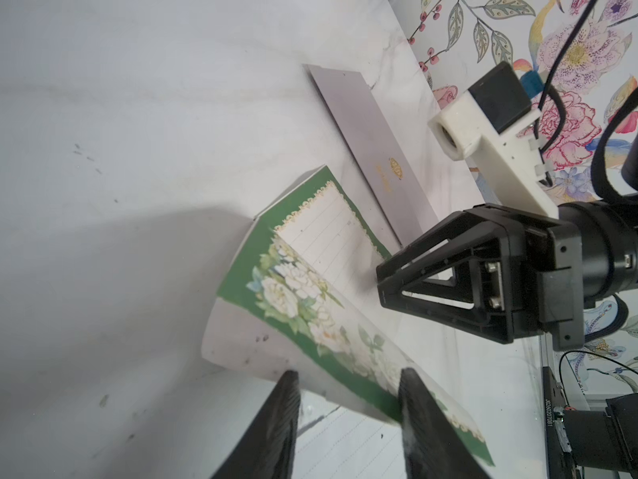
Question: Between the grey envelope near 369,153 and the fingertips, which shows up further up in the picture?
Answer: The grey envelope near 369,153

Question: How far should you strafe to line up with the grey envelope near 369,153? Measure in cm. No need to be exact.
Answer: Right: 2 centimeters

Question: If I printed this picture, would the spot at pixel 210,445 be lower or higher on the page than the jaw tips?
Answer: Lower

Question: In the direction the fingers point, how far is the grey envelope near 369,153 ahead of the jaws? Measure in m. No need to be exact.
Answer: 0.21 meters

